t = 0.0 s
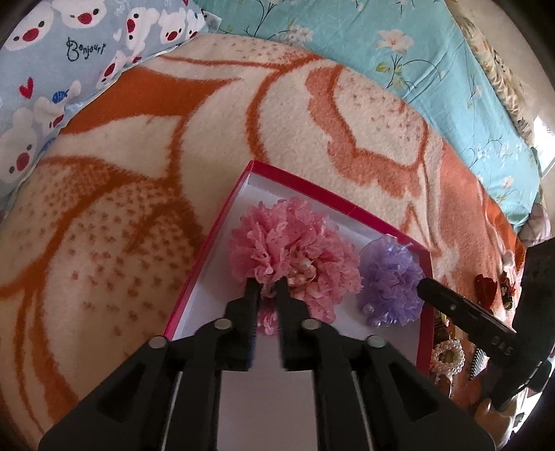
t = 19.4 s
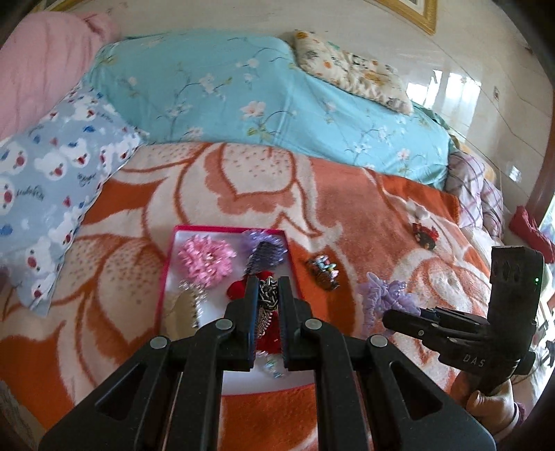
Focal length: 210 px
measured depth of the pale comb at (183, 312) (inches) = 10
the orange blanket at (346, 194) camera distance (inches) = 23
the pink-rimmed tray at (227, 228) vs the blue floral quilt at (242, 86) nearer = pink-rimmed tray
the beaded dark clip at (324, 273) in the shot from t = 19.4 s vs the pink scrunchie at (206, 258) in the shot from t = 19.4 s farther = beaded dark clip
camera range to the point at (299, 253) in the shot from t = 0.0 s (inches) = 5
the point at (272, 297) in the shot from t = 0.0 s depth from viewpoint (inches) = 4
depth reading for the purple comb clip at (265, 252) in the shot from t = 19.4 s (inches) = 14
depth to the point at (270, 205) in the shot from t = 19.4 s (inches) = 20
